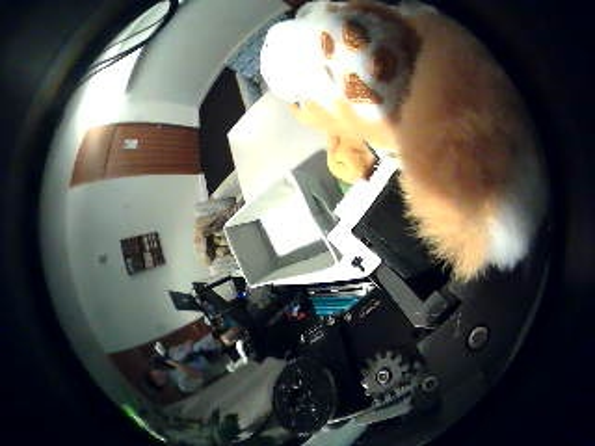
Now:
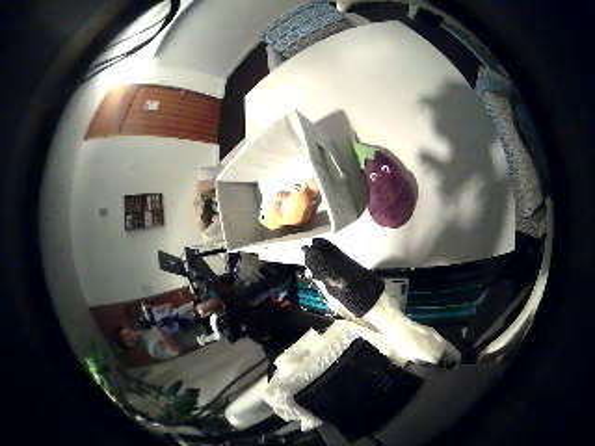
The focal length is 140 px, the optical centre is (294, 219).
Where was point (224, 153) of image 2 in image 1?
[211, 182]
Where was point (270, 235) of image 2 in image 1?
[280, 263]
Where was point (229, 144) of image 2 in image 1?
[215, 174]
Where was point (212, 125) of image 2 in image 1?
[193, 155]
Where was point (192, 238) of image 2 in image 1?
[197, 273]
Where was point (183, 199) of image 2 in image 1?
[179, 235]
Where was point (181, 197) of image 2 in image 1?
[177, 233]
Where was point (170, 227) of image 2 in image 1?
[171, 265]
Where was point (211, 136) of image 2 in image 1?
[194, 166]
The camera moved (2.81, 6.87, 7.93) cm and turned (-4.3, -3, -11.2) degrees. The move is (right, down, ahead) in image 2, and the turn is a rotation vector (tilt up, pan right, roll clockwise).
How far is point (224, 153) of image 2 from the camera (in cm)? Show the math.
Match in image 1: (211, 182)
Lens distortion: too large to triangulate
Depth ≈ 235.5 cm
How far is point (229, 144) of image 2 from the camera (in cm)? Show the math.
Match in image 1: (215, 174)
Lens distortion: too large to triangulate
Depth ≈ 219.8 cm
